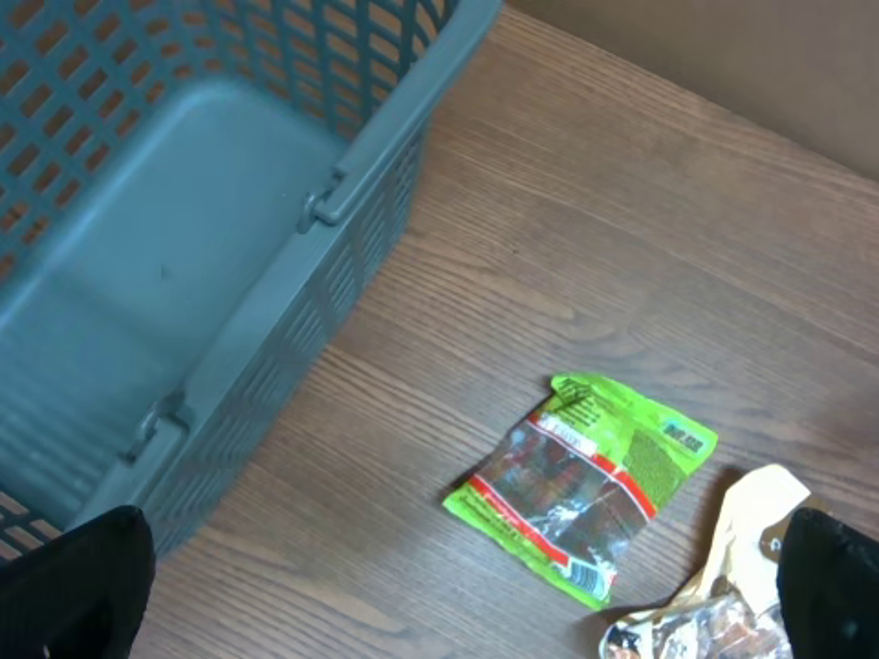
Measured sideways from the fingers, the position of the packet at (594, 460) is 10.1 cm to the right.
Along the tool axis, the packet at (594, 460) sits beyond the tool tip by 28.6 cm.
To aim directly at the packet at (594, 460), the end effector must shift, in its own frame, down.
